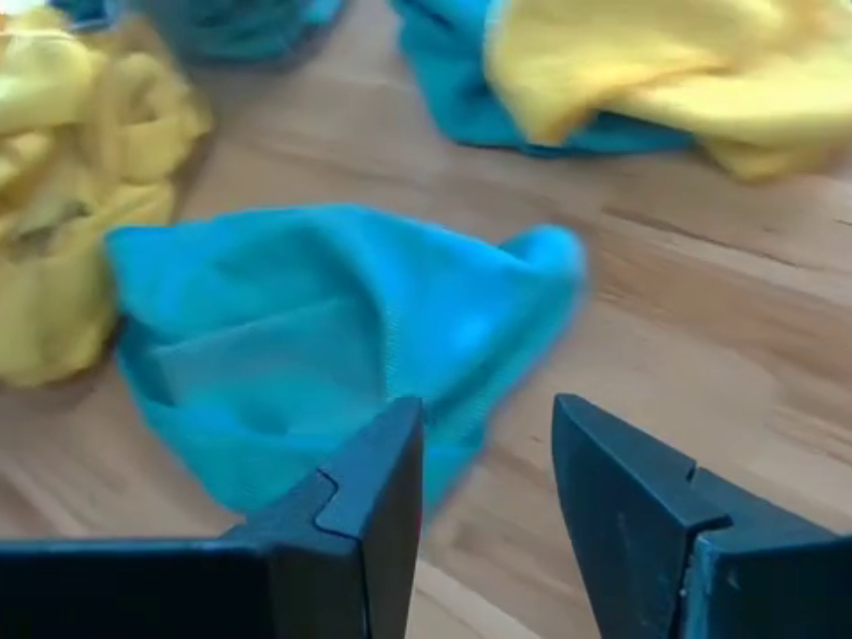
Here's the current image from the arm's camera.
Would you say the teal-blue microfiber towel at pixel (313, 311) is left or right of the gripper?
left
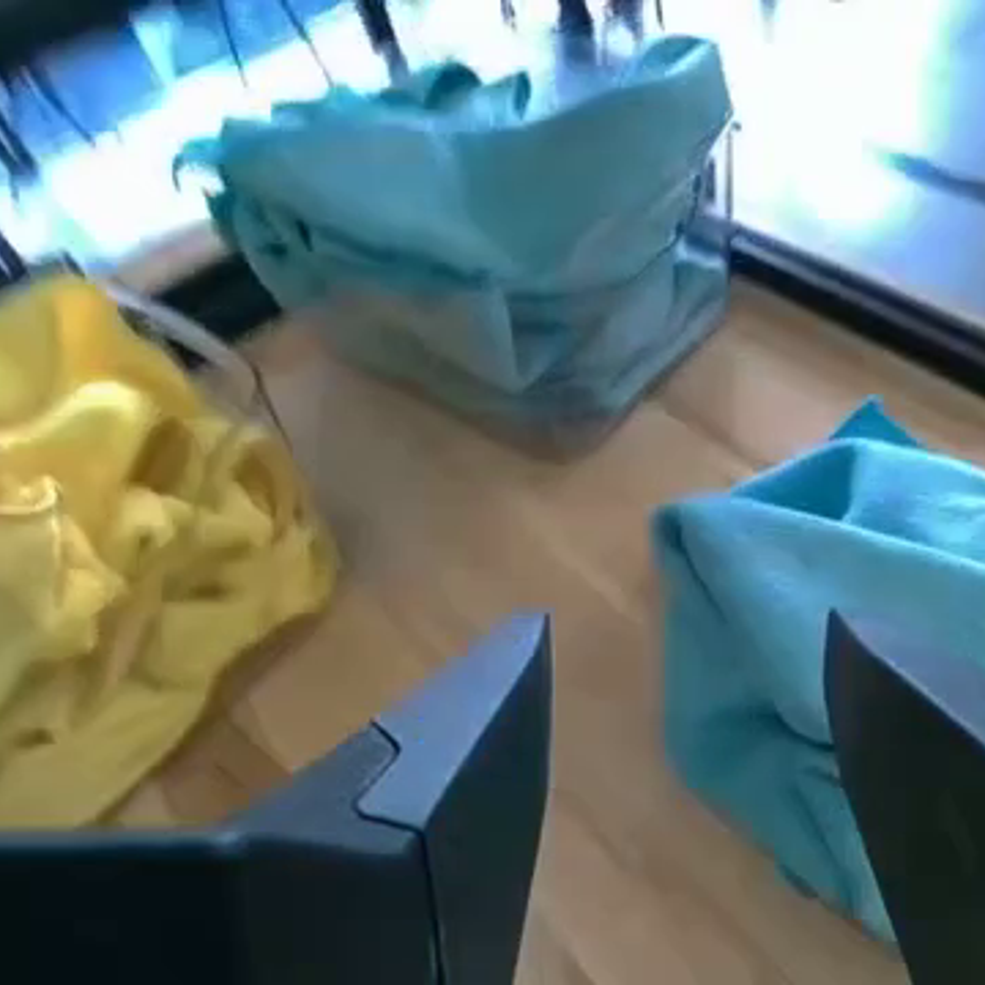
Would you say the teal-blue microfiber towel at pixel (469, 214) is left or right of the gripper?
left
